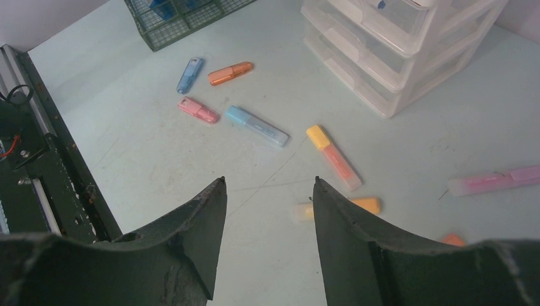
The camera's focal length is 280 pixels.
hmm, the yellow highlighter located at (302, 213)... left of my hand or right?
Answer: Right
Give the lateral move that would center the gripper on the orange highlighter located at (318, 136).
Answer: Right 72 mm
Tell me whether the jaws would still fall short of the orange highlighter located at (318, 136) once pushed 85 mm along their axis. Yes or no?
Answer: Yes
